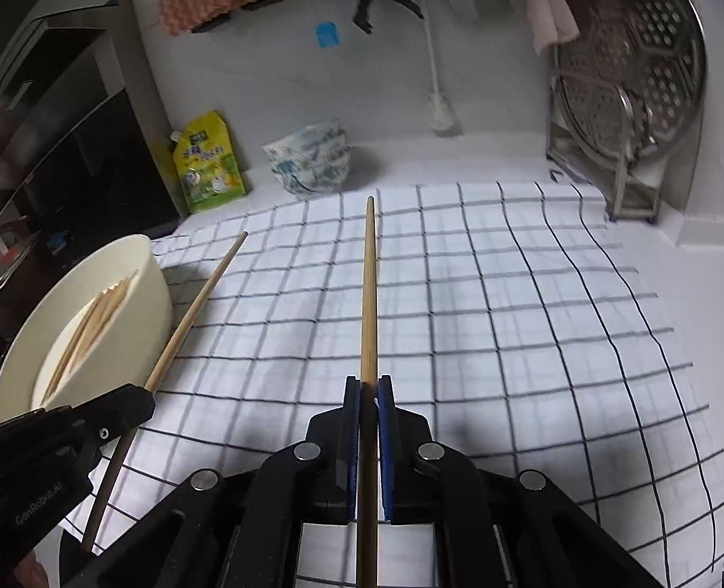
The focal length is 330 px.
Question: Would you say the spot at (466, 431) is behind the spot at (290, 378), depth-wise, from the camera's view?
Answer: no

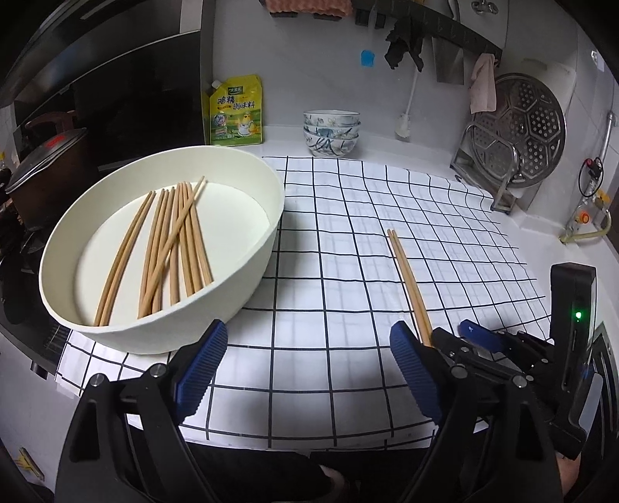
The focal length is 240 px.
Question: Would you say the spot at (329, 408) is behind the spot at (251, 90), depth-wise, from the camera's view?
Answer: no

